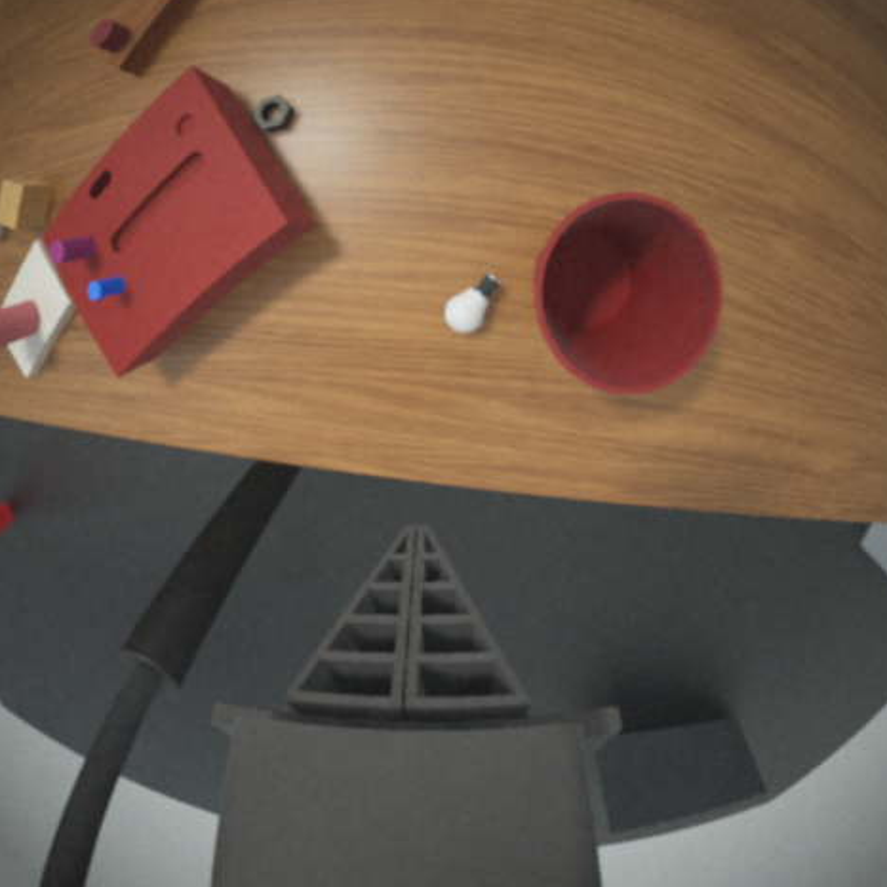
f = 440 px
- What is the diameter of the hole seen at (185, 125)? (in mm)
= 13
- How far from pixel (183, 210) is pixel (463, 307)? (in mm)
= 156
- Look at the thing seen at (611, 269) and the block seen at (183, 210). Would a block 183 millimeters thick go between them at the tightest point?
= No
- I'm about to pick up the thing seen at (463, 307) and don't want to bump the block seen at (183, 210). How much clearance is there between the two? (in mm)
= 87
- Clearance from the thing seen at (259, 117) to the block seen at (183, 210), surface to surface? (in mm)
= 4
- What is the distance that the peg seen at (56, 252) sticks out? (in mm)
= 27
